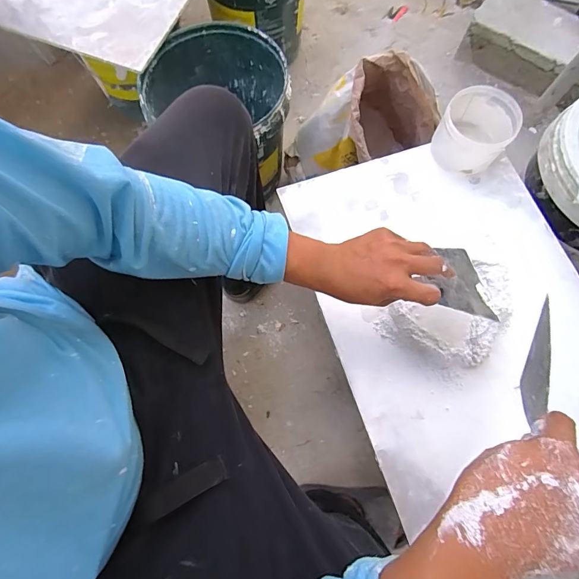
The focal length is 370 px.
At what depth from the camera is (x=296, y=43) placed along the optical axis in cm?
111.1

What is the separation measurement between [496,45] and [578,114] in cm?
66.9

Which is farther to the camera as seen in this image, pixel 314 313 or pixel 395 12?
pixel 395 12

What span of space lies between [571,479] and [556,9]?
148.4cm

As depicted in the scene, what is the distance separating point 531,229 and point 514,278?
3.84 inches

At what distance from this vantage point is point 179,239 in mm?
358

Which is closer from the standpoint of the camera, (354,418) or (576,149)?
(576,149)

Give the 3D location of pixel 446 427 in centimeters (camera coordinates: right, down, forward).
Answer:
(22.4, 19.7, 54.3)

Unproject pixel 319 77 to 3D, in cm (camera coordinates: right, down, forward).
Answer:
(9.4, -66.5, 116.8)

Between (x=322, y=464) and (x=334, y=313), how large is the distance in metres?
0.402

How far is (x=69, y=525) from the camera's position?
10.13 inches

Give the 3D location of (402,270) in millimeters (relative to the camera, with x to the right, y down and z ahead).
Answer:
(113, -19, 376)

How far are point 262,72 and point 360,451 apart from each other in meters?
0.890

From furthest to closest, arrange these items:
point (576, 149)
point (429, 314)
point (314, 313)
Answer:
point (314, 313), point (576, 149), point (429, 314)

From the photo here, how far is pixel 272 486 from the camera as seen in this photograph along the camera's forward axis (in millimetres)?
372

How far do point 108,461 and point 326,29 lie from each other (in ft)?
4.708

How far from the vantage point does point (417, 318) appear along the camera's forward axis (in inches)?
22.17

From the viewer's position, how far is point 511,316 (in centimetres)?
59.4

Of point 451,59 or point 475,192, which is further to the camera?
point 451,59

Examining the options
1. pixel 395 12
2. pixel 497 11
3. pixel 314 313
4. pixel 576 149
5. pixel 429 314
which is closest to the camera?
pixel 429 314

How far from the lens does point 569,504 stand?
0.844 feet

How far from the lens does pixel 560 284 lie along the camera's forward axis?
60.7 cm

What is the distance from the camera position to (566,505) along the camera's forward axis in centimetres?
25.7
